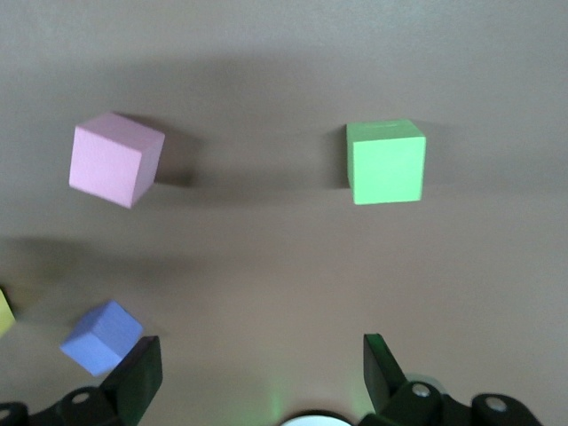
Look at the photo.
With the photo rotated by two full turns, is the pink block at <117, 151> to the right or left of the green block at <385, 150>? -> left
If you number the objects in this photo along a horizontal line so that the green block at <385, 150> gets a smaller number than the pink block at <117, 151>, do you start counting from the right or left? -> right
